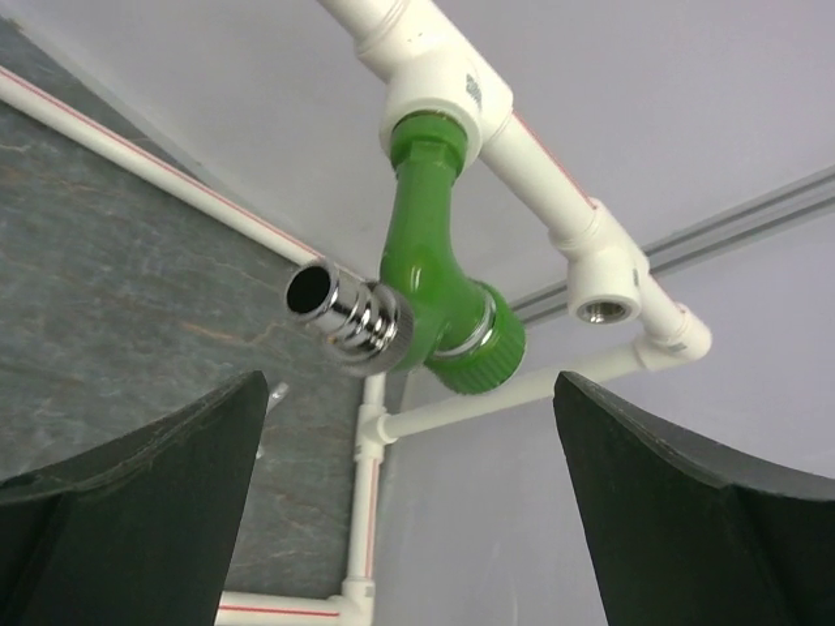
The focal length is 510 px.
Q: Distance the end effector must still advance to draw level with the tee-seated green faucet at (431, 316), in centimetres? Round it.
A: 1
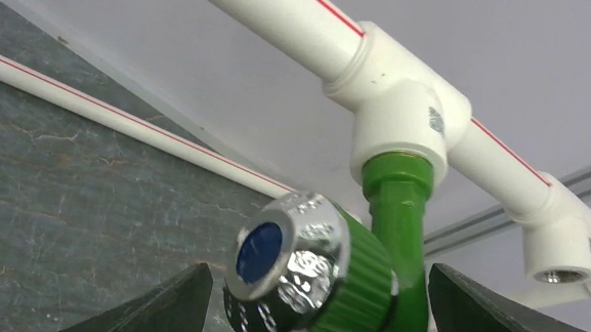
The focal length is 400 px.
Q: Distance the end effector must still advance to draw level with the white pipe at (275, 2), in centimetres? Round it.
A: 6
